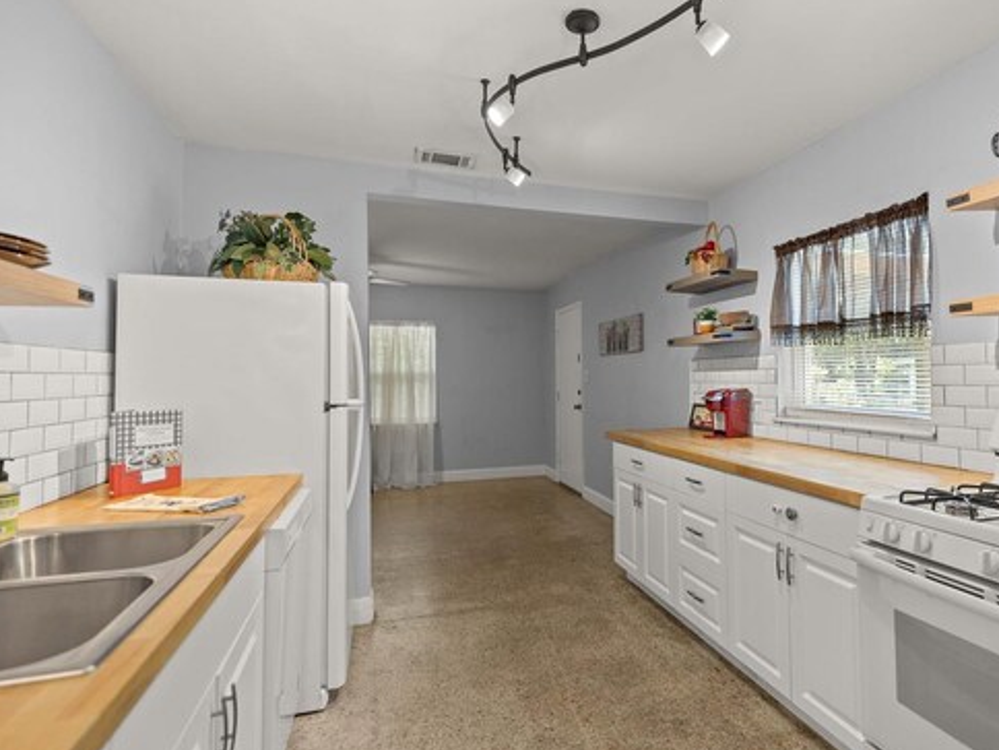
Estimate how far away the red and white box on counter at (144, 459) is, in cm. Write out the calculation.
Edge pixels: (143, 410), (143, 494)
Real size ~ 27.5 cm
Apparent size = 494 - 410 = 84 px
Focal length ~ 610 px
Depth = focal length * real size / apparent size = 610 * 27.5 / 84 = 199.7 cm
